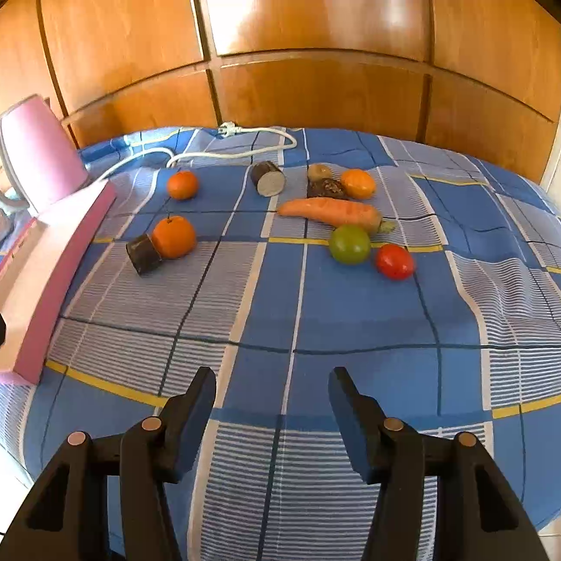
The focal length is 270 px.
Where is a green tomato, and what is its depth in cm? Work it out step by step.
Location: (350, 242)
Endpoints: (328, 241), (370, 247)
Span in the image = √((370 - 328)² + (247 - 241)²) = 42 px
True span ≈ 3.2 cm
Depth = focal length × true span / span in the image = 270 × 3.2 / 42 = 20.6 cm
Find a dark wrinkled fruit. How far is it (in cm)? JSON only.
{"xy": [323, 187], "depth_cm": 24.4}
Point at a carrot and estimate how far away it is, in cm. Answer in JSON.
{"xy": [335, 213], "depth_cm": 21.8}
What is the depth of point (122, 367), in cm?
15.9
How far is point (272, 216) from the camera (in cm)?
25.3
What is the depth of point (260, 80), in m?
0.345
